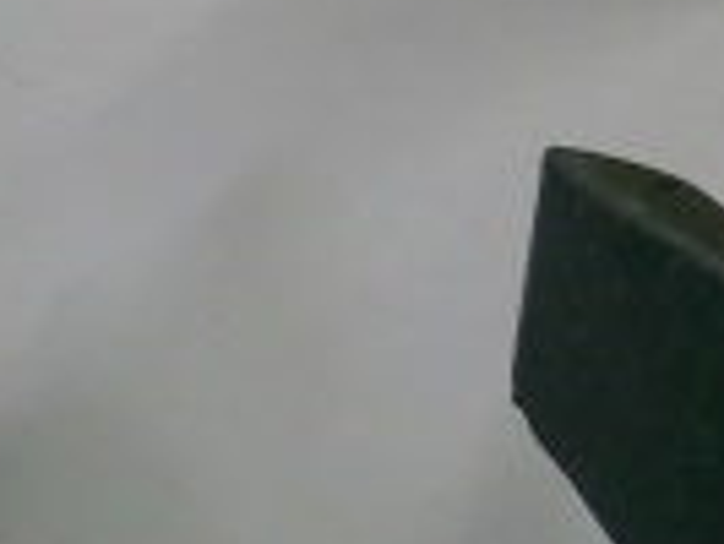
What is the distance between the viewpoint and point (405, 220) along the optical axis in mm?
157

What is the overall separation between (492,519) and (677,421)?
0.166ft

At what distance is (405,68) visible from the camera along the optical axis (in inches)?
6.66

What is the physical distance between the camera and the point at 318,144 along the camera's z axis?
0.522 ft

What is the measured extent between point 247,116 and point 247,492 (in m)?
0.052

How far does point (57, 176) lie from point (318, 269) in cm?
3.5

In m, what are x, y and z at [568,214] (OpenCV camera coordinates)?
(0.017, -0.005, 0.107)

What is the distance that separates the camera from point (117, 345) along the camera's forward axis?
0.450ft

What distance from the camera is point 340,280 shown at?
0.150 metres

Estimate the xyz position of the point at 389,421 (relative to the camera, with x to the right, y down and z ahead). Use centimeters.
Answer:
(0.3, 1.8, 14.2)

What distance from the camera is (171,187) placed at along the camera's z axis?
15.0 cm

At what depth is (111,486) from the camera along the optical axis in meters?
0.129

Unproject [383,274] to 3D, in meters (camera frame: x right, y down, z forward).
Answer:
(0.002, 0.000, 0.152)

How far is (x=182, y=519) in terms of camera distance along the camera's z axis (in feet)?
0.425

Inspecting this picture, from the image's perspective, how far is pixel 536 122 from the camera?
170mm
